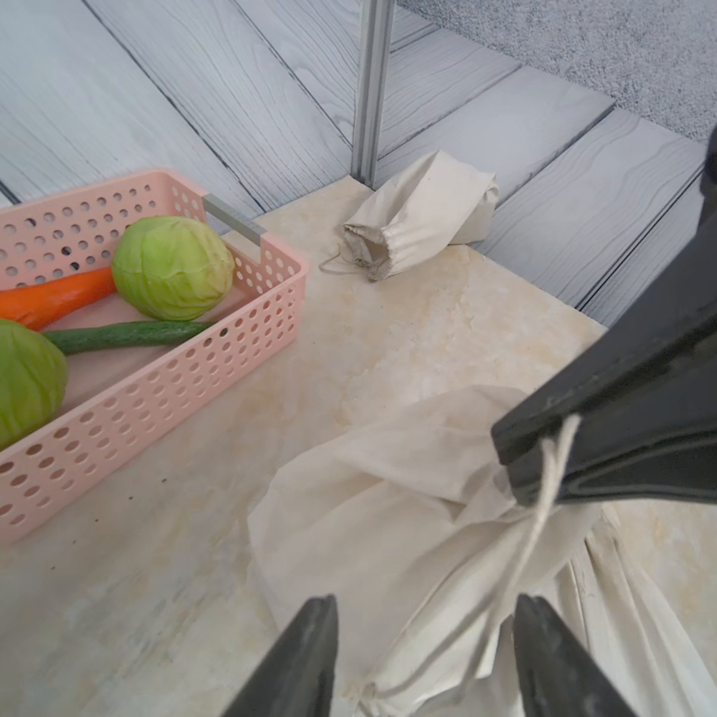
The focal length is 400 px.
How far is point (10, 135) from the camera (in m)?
0.312
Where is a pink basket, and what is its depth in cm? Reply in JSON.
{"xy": [132, 389], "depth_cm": 26.6}
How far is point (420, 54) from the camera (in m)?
0.557
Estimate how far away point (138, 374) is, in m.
0.263
